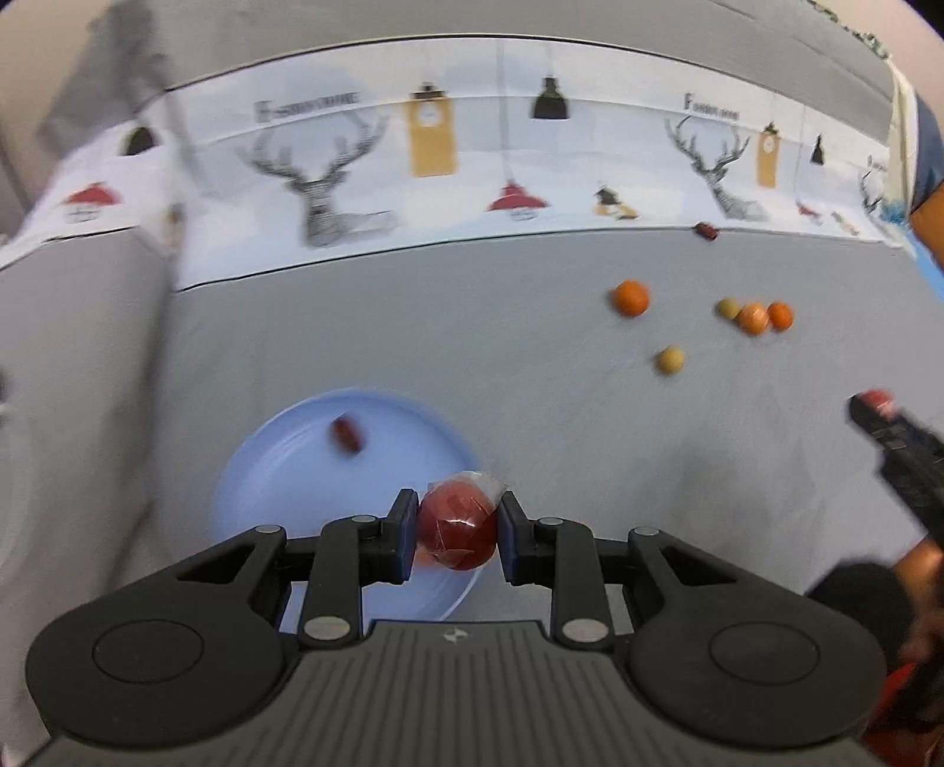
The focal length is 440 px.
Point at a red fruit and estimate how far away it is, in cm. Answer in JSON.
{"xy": [457, 525], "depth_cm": 13.1}
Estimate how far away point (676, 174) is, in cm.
57.0
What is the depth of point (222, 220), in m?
0.480
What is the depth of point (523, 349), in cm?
40.2
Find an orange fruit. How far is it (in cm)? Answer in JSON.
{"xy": [631, 299], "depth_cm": 41.5}
